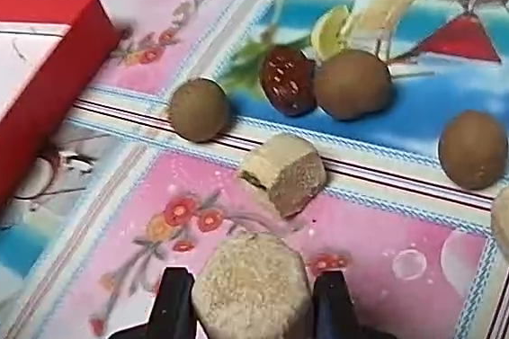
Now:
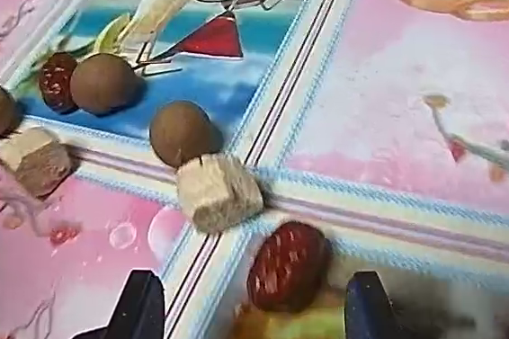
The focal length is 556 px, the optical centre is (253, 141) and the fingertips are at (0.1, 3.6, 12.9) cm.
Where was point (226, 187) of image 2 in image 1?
out of view
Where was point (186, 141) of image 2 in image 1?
[491, 158]
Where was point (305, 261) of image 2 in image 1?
out of view
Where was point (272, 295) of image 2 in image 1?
out of view
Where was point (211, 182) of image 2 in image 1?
out of view
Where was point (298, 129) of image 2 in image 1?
out of view
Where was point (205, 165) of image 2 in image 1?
out of view
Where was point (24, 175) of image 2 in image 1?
[280, 192]
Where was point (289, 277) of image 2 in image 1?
out of view
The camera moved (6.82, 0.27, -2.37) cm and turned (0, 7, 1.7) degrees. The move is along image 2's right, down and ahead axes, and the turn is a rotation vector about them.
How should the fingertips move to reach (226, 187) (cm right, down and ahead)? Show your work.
In image 1: out of view, so can't triangulate
Depth by eye ≈ 15.3 cm
Right of the camera = (x - centre x) × depth / focal length = (226 - 253) × 15.3 / 556 = -0.7 cm
Down from the camera = (y - centre y) × depth / focal length = (187 - 141) × 15.3 / 556 = 1.3 cm
From the fingertips = (right, down, depth) - fingertips = (-0.7, 1.3, 15.3) - (0.1, 3.6, 12.9) = (-0.8, -2.3, 2.4) cm
Would the fingertips close on that exact spot? no
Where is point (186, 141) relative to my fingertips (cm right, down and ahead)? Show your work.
In image 1: (491, 158)
Lens distortion: large, but it has little effect on this depth
Without the rotation = (491, 158) rotated by (0, -7, -1.7) degrees = (415, 151)
Parallax in x = 415 - 186 = 229 px
Pixels from centre = 415 - 253 = 162 px
Depth = (focal length × move right - pixels from centre × move ahead) / parallax = (556 × 6.82 - 162 × (-2.37)) / 229 = (3791.92 - (-383.94)) / 229 = 4175.86 / 229 = 18.2 cm
Right of the camera = (x - centre x) × depth / focal length = (186 - 253) × 18.2 / 556 = -2.2 cm
Down from the camera = (y - centre y) × depth / focal length = (141 - 141) × 18.2 / 556 = 0.0 cm
From the fingertips = (right, down, depth) - fingertips = (-2.2, 0.0, 18.2) - (0.1, 3.6, 12.9) = (-2.3, -3.6, 5.3) cm
Would the fingertips close on that exact spot? no
